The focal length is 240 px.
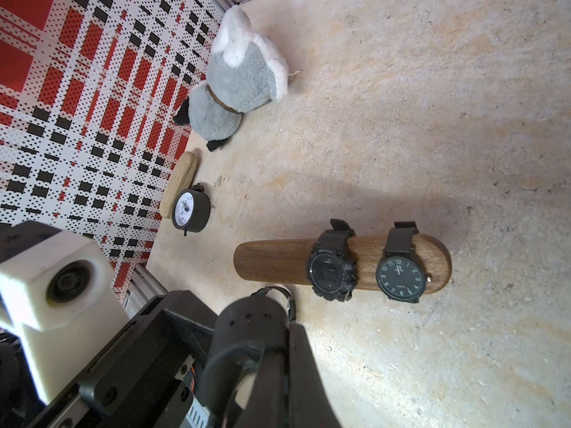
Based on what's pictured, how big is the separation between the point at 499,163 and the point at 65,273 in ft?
1.219

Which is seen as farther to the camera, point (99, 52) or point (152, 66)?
point (152, 66)

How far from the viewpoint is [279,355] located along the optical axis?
0.254ft

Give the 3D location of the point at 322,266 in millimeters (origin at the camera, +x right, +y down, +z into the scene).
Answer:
(38, 49, 246)

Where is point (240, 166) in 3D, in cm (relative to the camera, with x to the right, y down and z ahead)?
(-9.4, -9.4, 50.0)

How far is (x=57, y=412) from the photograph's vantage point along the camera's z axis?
12.0 centimetres

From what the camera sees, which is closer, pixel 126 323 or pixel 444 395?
pixel 126 323

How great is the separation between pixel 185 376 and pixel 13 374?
102 millimetres

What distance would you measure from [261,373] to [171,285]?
22.30 inches

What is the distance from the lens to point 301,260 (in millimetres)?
278

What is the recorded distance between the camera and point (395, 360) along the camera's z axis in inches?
11.05

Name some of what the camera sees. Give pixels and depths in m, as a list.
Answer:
- round-dial watch (400,277): 0.212 m
- chunky watch (330,272): 0.243 m
- stand (273,265): 0.302 m

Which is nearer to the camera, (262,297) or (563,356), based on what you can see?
(262,297)

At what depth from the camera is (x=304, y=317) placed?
35.4 cm

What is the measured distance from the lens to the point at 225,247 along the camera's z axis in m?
0.480

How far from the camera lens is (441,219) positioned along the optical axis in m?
0.281

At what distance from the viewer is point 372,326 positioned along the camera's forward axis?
300mm
